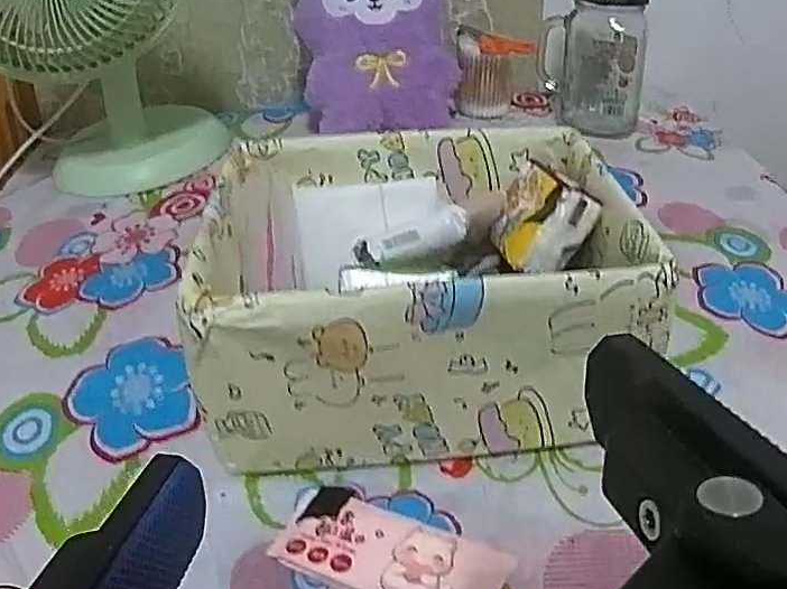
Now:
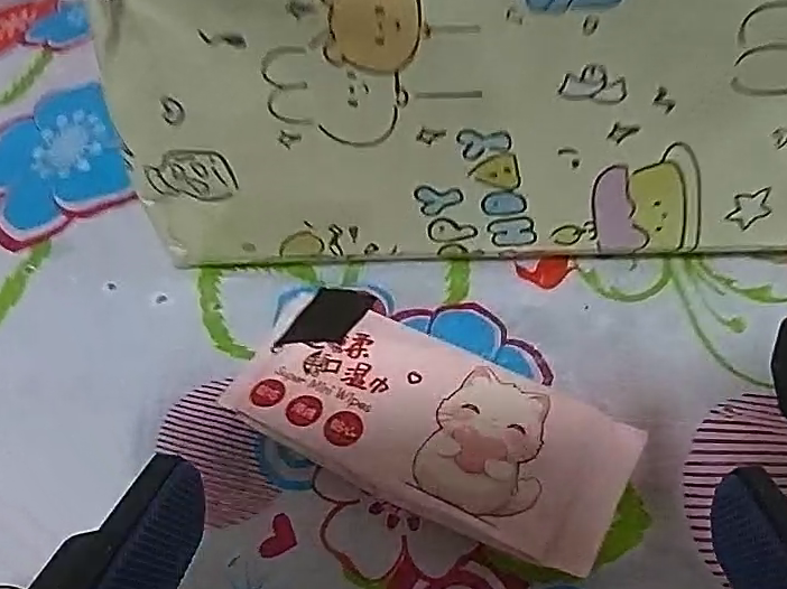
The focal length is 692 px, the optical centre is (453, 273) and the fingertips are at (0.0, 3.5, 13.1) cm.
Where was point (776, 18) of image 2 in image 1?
[571, 313]
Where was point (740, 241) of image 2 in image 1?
[582, 437]
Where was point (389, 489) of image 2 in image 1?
out of view
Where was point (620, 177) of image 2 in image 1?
[493, 410]
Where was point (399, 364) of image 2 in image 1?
[370, 526]
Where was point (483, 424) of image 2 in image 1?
[419, 556]
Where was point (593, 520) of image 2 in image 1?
out of view
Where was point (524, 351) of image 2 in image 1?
[445, 516]
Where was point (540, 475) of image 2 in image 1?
[452, 581]
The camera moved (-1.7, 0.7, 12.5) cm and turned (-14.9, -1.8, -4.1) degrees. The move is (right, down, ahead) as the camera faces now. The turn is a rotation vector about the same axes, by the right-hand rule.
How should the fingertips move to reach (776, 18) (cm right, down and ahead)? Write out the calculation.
Match in image 1: (571, 313)
Lens distortion: too large to triangulate
Estimated depth ≈ 13.4 cm
Right of the camera ≈ 7.2 cm
Down from the camera ≈ -5.7 cm
Offset = (right, down, depth) - fingertips = (7.2, -5.7, 13.4) - (0.0, 3.5, 13.1) = (7.2, -9.2, 0.3) cm
Between the fingers? no
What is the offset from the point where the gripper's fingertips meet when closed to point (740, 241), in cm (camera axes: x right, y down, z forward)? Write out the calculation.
Match in image 1: (582, 437)
Lens distortion: too large to triangulate
Estimated depth ≈ 19.0 cm
Right of the camera ≈ 8.4 cm
Down from the camera ≈ -0.9 cm
Offset = (right, down, depth) - fingertips = (8.4, -0.9, 19.0) - (0.0, 3.5, 13.1) = (8.4, -4.4, 5.9) cm
Between the fingers? no
